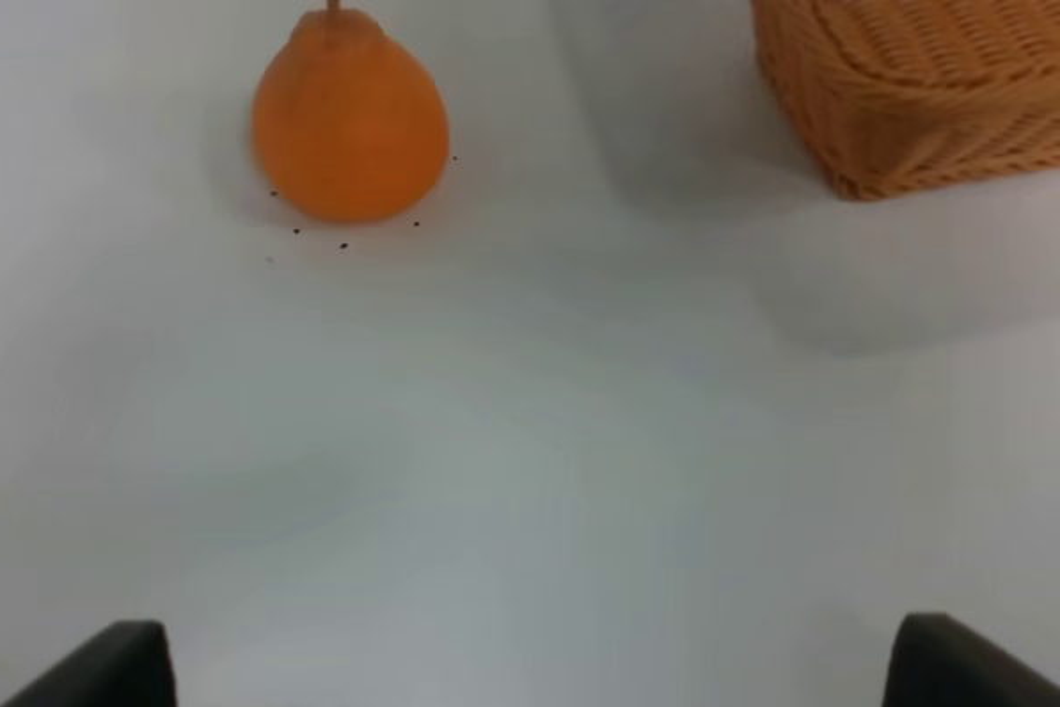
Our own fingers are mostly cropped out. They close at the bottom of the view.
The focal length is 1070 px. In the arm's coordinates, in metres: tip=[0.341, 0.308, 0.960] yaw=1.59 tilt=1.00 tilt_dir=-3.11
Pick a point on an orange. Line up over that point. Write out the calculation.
Orange: pixel (350, 118)
Spot straight below the gripper: below the picture
Gap right in the picture ≈ -0.063 m
Gap up in the picture ≈ 0.298 m
Picture right, in the arm's axes = (cos(yaw), sin(yaw)) = (cos(1.59), sin(1.59)) = (-0.019, 1.000)
Picture up, in the arm's axes = (-sin(yaw), cos(yaw)) = (-1.000, -0.019)
Move = gap right × picture right + gap up × picture up = -0.063 × (-0.019, 1.000) + 0.298 × (-1.000, -0.019) = (-0.297, -0.069) m
Target = tip + move = (0.341, 0.308) + (-0.297, -0.069) = (0.044, 0.239) m
Distance to move = √((-0.297)² + (-0.069)²) = 0.305 m
Lined up before the move (within 0.02 m)? 0.305 ≥ 0.02, so no
